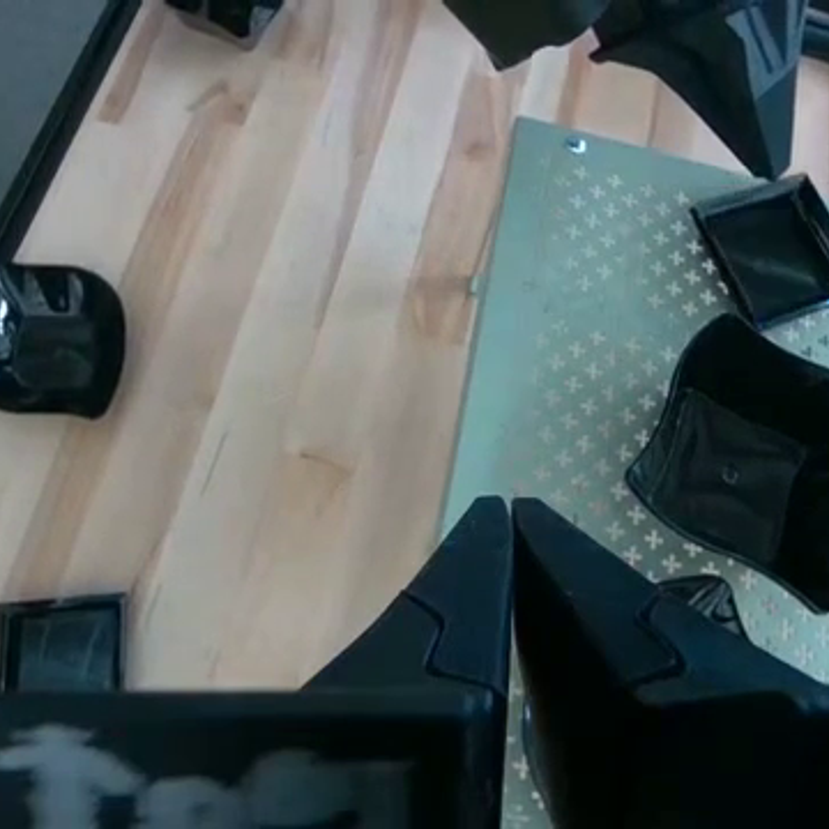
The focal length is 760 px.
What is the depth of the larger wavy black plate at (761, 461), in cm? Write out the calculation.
True size: about 8.1 cm
Edges: (722, 553), (825, 367)
Apparent size = sqrt((825 - 722)^2 + (553 - 367)^2) = 213 px
Depth = focal length * true size / apparent size = 760 * 8.1 / 213 = 28.9 cm
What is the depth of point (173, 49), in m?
0.51
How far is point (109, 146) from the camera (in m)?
0.48
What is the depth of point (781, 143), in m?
0.27
